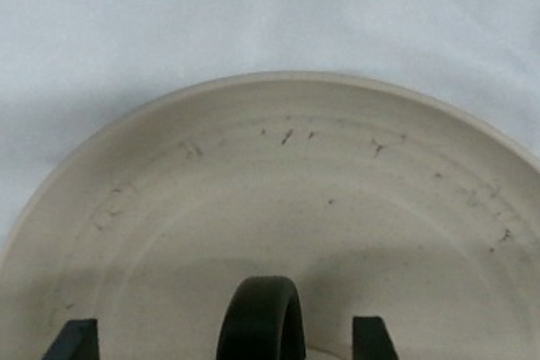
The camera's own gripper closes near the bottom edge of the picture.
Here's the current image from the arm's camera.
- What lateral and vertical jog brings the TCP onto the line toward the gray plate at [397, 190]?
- 2.1in right and 1.1in up
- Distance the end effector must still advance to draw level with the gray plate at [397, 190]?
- 2.0in
